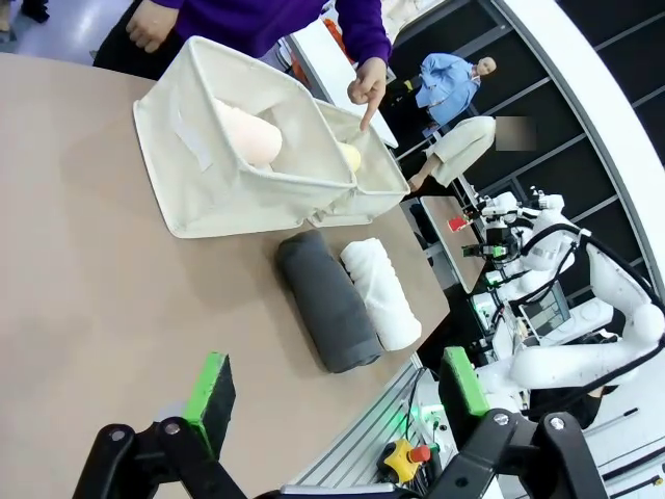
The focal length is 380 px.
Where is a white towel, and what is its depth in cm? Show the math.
Position in the image: (382, 290)
Edge pixels: (357, 241), (407, 346)
Size in the image = √((407 - 357)² + (346 - 241)²) = 116 px
Real size ≈ 20.9 cm
Distance from the camera = focal length · real size / size in the image = 380 · 20.9 / 116 = 68.5 cm
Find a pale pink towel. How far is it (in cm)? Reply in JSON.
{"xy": [249, 133], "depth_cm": 52.5}
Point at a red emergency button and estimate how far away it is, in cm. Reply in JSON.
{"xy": [399, 454], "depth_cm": 73.6}
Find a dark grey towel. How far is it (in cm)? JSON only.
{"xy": [325, 301], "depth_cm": 50.9}
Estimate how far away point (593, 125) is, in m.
3.172
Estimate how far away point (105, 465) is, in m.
0.076
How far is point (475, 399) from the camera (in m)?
0.106
